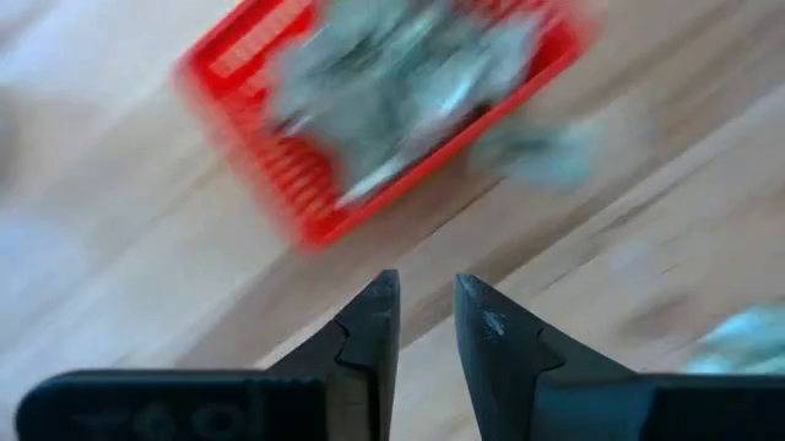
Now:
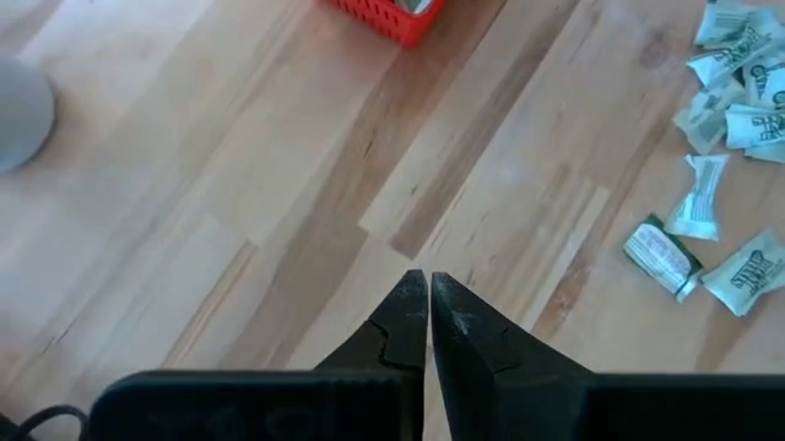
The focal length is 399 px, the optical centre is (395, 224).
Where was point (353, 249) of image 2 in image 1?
hidden
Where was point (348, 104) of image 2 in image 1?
[259, 259]
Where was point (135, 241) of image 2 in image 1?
[28, 317]
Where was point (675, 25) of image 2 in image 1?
[693, 308]
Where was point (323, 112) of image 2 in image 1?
[230, 257]
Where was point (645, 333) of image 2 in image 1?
out of view
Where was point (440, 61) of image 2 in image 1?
[375, 247]
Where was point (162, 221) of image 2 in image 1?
[55, 307]
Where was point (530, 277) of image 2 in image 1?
out of view
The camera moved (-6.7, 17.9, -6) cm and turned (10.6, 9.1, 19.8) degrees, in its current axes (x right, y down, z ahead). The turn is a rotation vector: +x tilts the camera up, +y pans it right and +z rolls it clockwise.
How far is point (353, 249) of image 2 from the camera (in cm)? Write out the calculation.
Match in image 1: hidden, so can't triangulate
Estimated depth ≈ 26.2 cm
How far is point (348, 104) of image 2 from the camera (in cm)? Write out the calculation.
Match in image 1: (259, 259)
Lens distortion: small
Without the rotation = (259, 259) rotated by (-10.6, -9.1, -19.8) degrees = (213, 401)
Parallax in y = 401 - 104 = 297 px
Pixels from centre = 401 - 224 = 177 px
Depth = (focal length · move down - pixels from centre · move ahead) / parallax = (399 · 17.9 - 177 · (-6)) / 297 = (7142.1 - (-1062)) / 297 = 8204.1 / 297 = 27.6 cm
